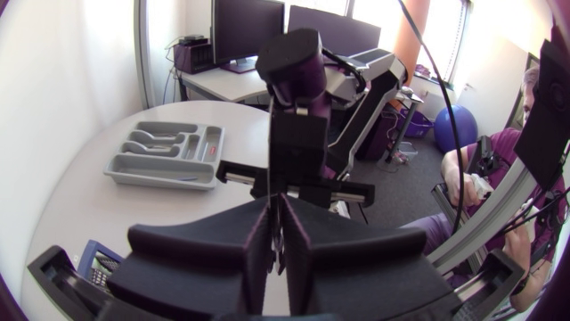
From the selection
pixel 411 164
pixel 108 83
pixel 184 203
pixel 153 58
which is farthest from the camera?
pixel 411 164

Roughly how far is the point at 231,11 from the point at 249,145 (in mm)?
885

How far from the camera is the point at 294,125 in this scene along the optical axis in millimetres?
148

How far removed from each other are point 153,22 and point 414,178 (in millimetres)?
2666

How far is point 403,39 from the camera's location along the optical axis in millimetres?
1610

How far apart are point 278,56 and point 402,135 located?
1963mm

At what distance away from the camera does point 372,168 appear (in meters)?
1.749

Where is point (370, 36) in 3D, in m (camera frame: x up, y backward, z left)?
(0.990, -1.495, -0.854)

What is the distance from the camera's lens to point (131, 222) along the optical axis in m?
0.389

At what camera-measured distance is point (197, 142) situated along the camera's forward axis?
0.642m

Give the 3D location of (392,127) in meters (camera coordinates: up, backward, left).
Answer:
(0.155, -1.581, -1.025)

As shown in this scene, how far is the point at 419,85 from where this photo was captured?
7.564ft

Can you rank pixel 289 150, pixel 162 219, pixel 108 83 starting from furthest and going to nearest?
pixel 108 83 > pixel 162 219 > pixel 289 150

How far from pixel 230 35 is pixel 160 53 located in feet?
2.003

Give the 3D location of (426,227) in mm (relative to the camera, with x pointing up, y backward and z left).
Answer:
(-310, -561, -564)

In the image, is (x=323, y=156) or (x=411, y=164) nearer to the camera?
(x=323, y=156)

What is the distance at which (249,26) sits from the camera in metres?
1.178

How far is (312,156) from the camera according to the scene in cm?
15.6

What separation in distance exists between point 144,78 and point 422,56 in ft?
10.797

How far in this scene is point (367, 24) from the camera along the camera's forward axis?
4.759ft

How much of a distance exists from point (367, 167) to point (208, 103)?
1502 mm

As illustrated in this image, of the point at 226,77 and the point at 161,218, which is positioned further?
the point at 226,77
